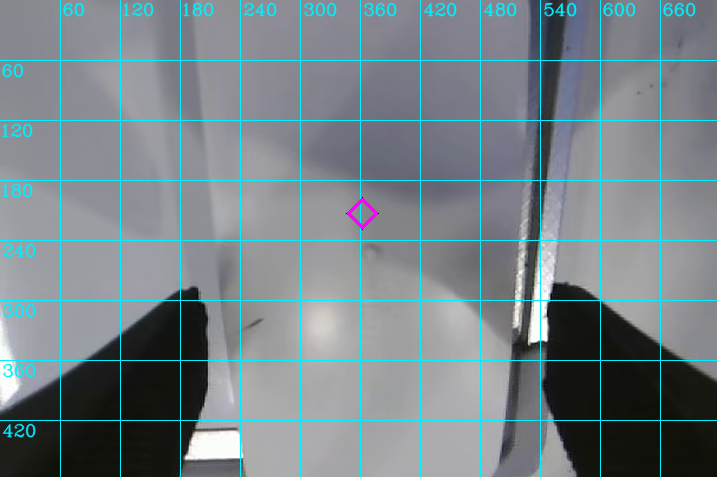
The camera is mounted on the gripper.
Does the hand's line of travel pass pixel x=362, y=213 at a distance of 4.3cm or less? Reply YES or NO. YES
